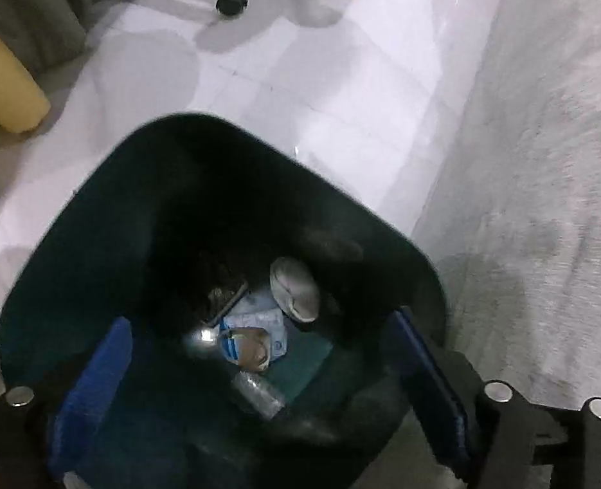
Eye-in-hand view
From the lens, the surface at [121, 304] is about 32.7 cm away.
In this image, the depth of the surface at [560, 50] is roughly 18.9 cm.
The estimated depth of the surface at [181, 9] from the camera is 56.4 cm.
